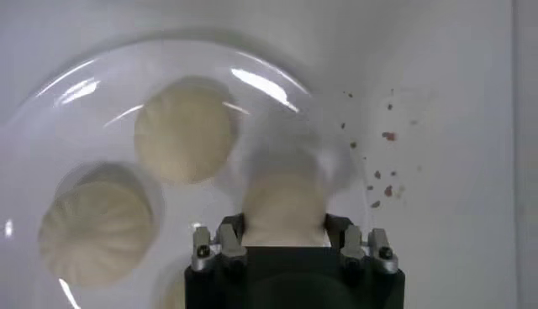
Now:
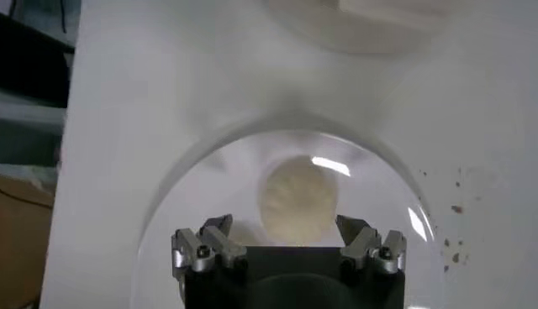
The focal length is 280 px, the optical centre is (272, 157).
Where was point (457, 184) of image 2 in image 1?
[389, 106]
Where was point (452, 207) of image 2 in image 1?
[384, 134]
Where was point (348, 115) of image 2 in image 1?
[252, 28]
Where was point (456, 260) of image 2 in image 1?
[388, 194]
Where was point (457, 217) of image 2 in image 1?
[390, 145]
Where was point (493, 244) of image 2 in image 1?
[430, 174]
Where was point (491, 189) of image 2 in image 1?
[428, 111]
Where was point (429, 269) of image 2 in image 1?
[356, 205]
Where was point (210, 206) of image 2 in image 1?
[75, 145]
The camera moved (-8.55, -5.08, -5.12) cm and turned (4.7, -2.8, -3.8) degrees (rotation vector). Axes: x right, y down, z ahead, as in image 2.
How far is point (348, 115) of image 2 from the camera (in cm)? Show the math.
Match in image 1: (252, 28)
Lens distortion: small
With the camera's turn undone = (252, 28) rotated by (-4.7, 2.8, 3.8) degrees = (274, 55)
Shift in x = 274 - 348 = -74 px
Pixels from centre = 274 - 272 = 2 px
Depth = (focal length × move right - pixels from centre × move ahead) / shift = (280 × (-8.55) - 2 × (-5.12)) / (-74) = (-2394 - (-10.24)) / (-74) = -2383.76 / (-74) = 32.2 cm
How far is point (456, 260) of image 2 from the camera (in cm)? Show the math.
Match in image 1: (388, 194)
Lens distortion: small
With the camera's turn undone = (388, 194) rotated by (-4.7, 2.8, 3.8) degrees = (403, 227)
Shift in x = 403 - 456 = -53 px
Pixels from centre = 403 - 272 = 131 px
Depth = (focal length × move right - pixels from centre × move ahead) / shift = (280 × (-8.55) - 131 × (-5.12)) / (-53) = (-2394 - (-670.72)) / (-53) = -1723.28 / (-53) = 32.5 cm
